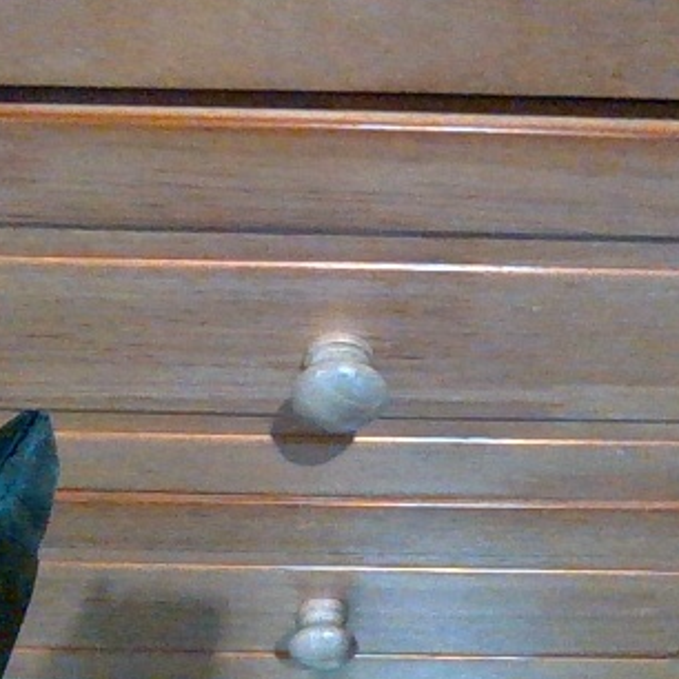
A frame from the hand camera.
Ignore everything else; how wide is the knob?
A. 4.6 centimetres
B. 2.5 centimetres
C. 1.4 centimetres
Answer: B
